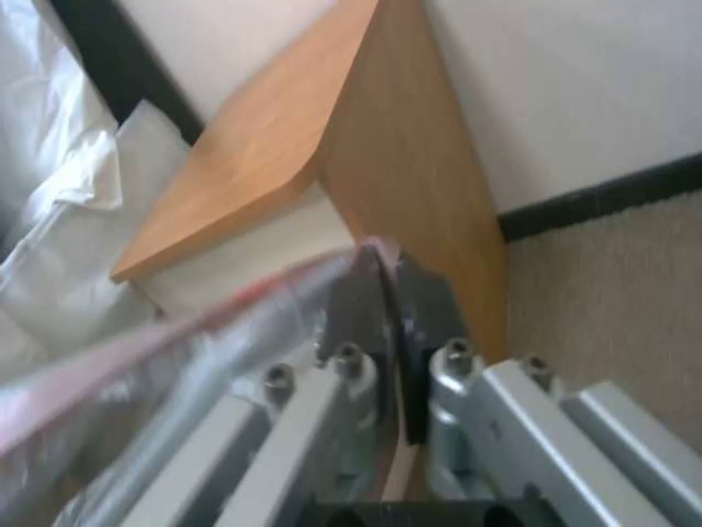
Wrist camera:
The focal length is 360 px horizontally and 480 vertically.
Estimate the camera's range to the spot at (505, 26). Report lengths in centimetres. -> 48.4 centimetres
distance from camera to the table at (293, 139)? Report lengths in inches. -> 12.4 inches
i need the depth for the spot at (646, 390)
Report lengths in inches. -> 18.4 inches
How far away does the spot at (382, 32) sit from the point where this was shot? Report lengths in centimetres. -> 39.2 centimetres
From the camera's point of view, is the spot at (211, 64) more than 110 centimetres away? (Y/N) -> N
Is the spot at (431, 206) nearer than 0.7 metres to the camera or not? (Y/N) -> Y
